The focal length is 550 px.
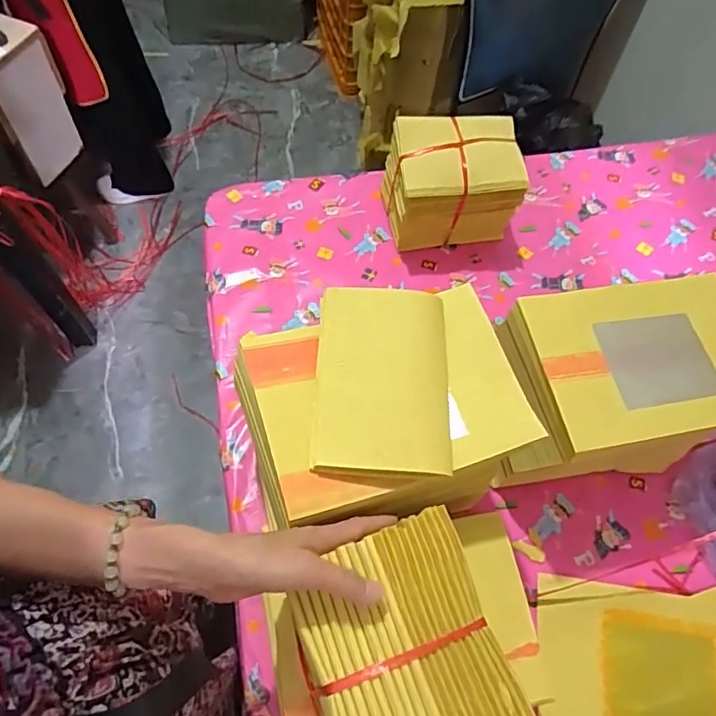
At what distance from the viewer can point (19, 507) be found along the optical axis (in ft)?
1.136

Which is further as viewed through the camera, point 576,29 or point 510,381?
point 576,29

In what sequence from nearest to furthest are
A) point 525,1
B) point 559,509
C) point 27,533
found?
point 27,533 → point 559,509 → point 525,1

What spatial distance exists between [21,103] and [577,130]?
1225 millimetres

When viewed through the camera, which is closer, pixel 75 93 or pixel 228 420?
pixel 228 420

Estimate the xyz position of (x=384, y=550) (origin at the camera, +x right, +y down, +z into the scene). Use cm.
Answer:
(2.0, 14.4, 41.3)

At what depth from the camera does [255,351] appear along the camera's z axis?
1.550 ft

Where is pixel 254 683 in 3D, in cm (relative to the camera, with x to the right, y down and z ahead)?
(-10.3, 32.4, 54.8)

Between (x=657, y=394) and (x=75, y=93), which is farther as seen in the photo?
(x=75, y=93)

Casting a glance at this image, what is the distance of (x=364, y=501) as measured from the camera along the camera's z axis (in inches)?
17.60

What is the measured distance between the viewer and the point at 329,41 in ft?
6.473

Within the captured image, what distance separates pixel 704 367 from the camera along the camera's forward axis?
0.526 m

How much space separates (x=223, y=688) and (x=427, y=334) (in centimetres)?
37.4

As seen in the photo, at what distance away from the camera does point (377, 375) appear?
0.489 m

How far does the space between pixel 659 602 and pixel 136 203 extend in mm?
1673

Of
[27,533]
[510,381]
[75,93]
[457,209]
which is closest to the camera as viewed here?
[27,533]

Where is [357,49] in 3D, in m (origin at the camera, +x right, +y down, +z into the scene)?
(-0.001, -0.966, 1.725)

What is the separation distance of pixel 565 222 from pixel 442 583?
0.617 meters

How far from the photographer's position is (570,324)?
533 mm

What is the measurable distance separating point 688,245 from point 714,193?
118mm

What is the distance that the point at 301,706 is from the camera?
456mm

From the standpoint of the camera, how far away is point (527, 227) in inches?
32.35

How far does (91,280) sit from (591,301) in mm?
1366
